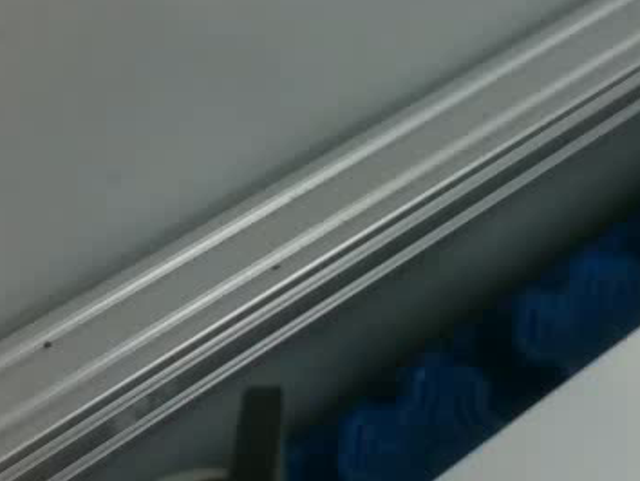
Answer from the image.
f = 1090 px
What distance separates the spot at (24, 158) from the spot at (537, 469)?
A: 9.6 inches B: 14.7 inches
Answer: A
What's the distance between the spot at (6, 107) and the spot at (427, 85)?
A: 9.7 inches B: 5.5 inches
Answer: A
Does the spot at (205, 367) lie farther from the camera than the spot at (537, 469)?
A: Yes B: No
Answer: A
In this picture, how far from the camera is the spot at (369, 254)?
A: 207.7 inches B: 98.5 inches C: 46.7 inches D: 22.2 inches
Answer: D
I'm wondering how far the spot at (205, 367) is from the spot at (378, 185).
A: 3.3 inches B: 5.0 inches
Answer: B
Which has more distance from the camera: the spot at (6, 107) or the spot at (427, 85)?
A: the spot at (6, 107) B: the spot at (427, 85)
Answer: B
